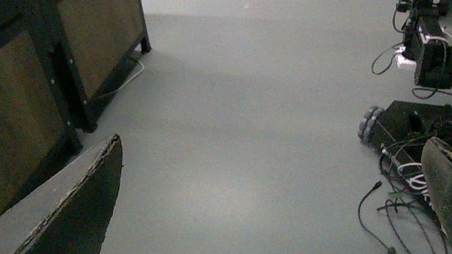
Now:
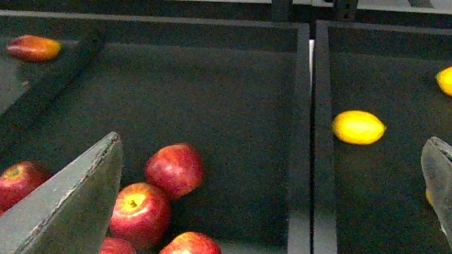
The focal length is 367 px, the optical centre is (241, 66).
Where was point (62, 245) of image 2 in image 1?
on the gripper
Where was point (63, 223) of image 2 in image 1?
on the gripper
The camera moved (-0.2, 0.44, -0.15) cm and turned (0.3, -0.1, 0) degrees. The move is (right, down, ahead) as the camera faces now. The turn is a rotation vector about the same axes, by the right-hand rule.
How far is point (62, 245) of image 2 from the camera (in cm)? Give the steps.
In image 1: it moves with the camera, so can't triangulate
Depth ≈ 7.2 cm
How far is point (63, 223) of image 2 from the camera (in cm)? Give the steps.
In image 1: it moves with the camera, so can't triangulate
Depth ≈ 7.2 cm
